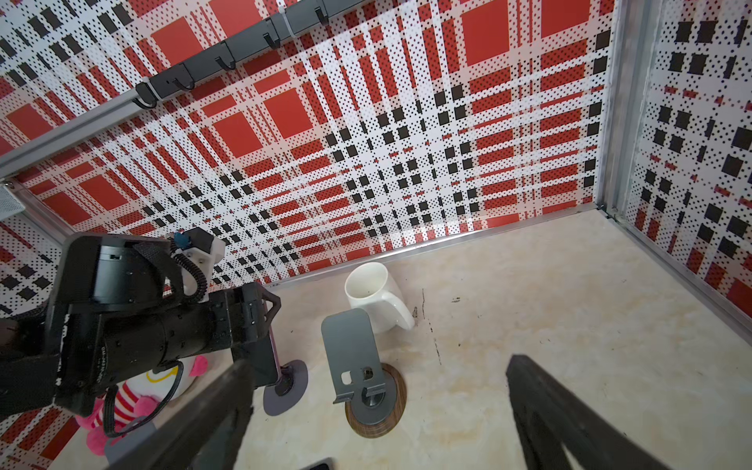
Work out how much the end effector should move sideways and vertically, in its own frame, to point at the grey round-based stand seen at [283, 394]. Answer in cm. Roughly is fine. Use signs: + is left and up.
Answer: (16, -34)
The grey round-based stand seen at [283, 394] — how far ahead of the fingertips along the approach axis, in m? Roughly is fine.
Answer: 0.22
